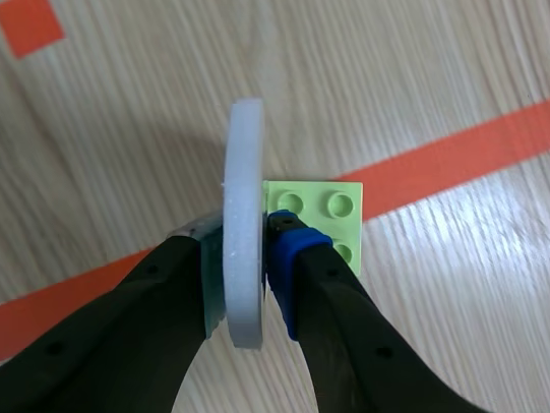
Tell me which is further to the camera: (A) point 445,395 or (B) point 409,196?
(B) point 409,196

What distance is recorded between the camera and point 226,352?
0.521 feet

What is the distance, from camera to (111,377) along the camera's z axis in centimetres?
6.8

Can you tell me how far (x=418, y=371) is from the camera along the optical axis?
59 millimetres

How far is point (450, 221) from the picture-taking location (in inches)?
6.29

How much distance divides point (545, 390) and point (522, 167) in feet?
0.319

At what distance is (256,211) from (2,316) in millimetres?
131

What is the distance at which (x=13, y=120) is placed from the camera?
15.3 cm

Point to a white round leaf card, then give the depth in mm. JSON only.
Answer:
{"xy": [243, 208], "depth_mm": 84}

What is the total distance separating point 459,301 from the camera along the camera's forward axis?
16.1 centimetres

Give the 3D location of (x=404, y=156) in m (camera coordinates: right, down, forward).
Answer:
(0.052, -0.020, 0.158)

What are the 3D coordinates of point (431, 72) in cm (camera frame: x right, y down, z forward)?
(6.3, -5.4, 15.7)

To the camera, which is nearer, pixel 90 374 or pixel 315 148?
pixel 90 374

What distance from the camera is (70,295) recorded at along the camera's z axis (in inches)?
6.15

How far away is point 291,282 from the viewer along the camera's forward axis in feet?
0.334

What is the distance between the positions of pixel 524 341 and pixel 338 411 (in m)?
0.133

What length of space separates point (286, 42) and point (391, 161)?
0.062 metres
